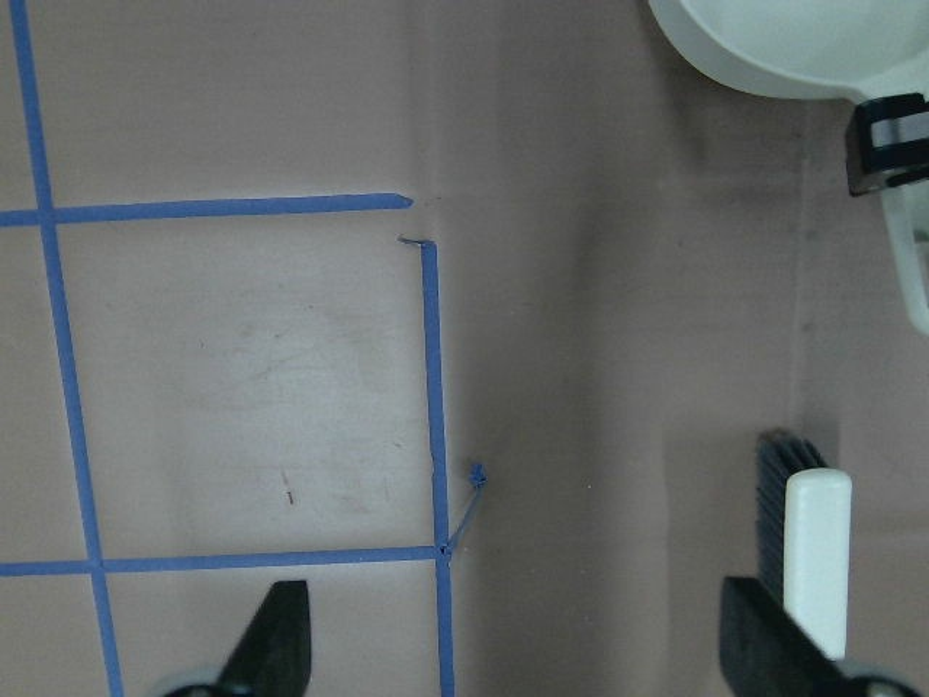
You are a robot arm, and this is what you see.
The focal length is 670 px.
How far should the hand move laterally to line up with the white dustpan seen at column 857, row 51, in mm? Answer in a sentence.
The lateral offset of the white dustpan seen at column 857, row 51 from the gripper fingertips is 214 mm to the right.

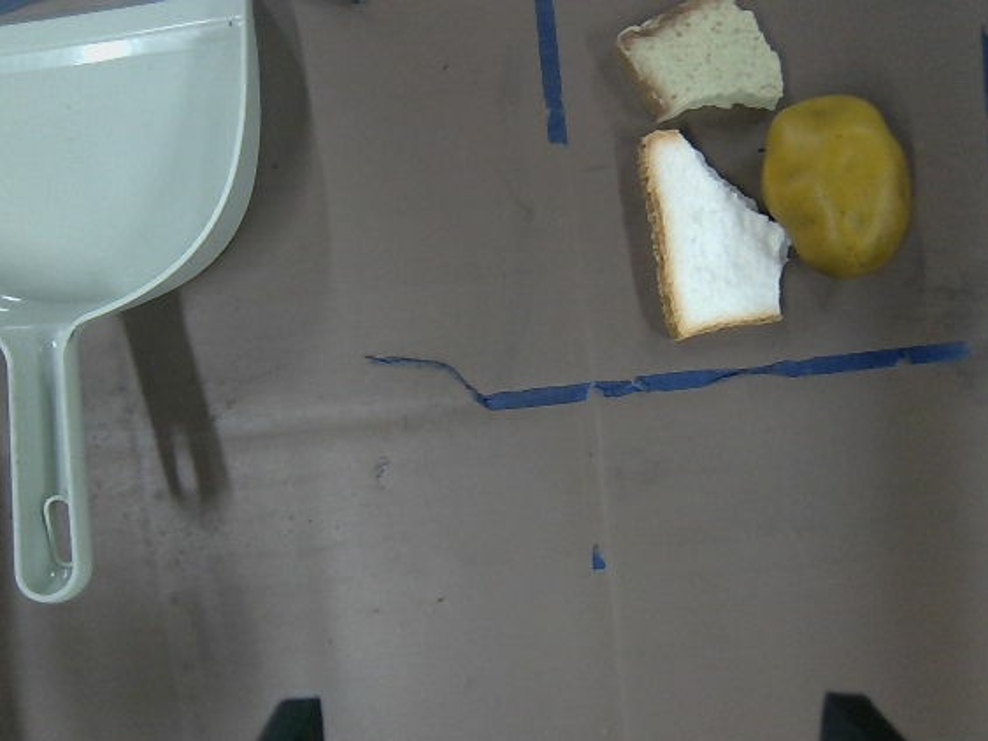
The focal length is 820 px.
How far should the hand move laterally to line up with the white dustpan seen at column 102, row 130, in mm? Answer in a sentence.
The lateral offset of the white dustpan seen at column 102, row 130 from the gripper fingertips is 230 mm to the left.

